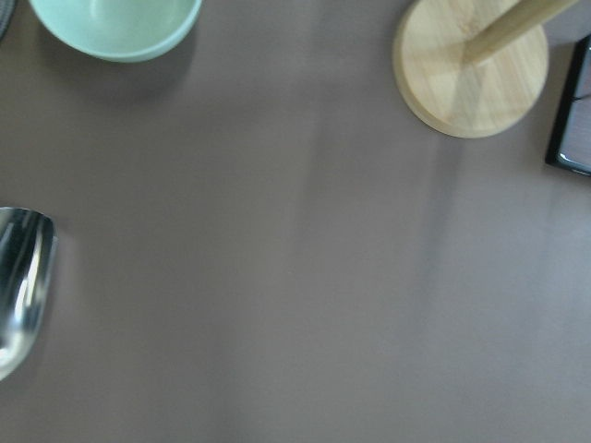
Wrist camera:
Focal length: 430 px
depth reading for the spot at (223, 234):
38 cm
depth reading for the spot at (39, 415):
37 cm
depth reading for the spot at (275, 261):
38 cm
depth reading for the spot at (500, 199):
40 cm
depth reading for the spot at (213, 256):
38 cm
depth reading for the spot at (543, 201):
40 cm
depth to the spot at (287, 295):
38 cm
